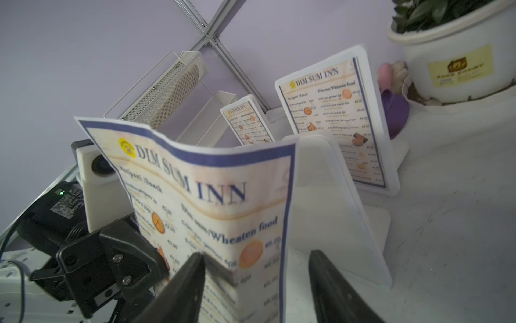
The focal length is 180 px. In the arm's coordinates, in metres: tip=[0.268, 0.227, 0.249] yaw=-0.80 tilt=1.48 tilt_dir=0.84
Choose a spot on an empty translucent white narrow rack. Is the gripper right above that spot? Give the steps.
Empty translucent white narrow rack: at (330, 190)
Going straight down, the gripper lands at: (256, 261)
Gap right in the image ≈ 0.039 m
Gap up in the image ≈ 0.086 m
Image right, in the arm's axes = (cos(yaw), sin(yaw)) = (cos(-0.80), sin(-0.80)) = (0.697, -0.717)
Image up, in the arm's axes = (-sin(yaw), cos(yaw)) = (0.717, 0.697)
Move = gap right * image right + gap up * image up = 0.039 * (0.697, -0.717) + 0.086 * (0.717, 0.697) = (0.089, 0.032) m
New position = tip + move = (0.268, 0.227) + (0.089, 0.032) = (0.357, 0.259) m
Distance to move = sqrt(0.089^2 + 0.032^2) = 0.095 m
Lined up (within 0.02 m)? 0.095 >= 0.02, so no
